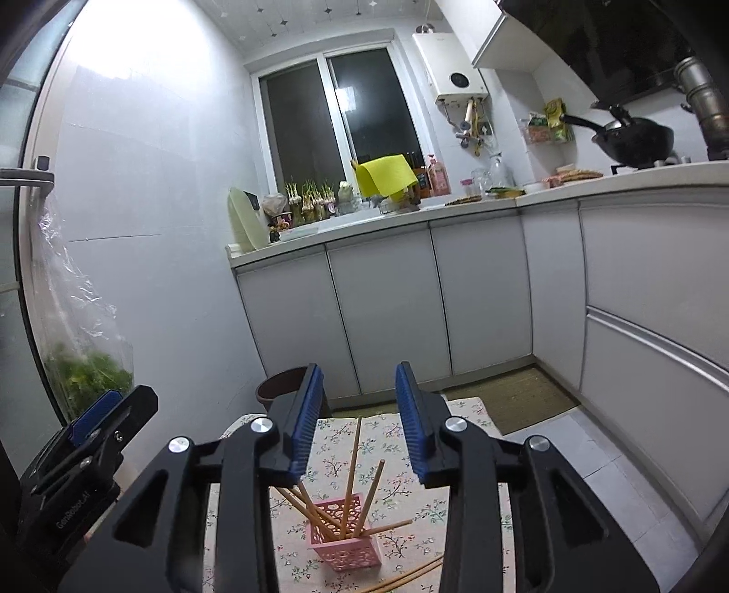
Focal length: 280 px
(1) The spot at pixel (211, 155) or the spot at pixel (413, 202): which one is farther away from the camera?
Solution: The spot at pixel (413, 202) is the farther one.
(2) Identify the one closer to the camera: the spot at pixel (483, 81) or the spot at pixel (164, 259).
Solution: Should be the spot at pixel (164, 259).
(3) Looking at this photo, what's the depth of the spot at pixel (318, 145) in m?
Solution: Maybe 1.612 m.
(4) What's the as-the-crow-flies distance from the spot at pixel (259, 371) to the spot at pixel (164, 259) in m?
Solution: Best guess: 0.645 m.
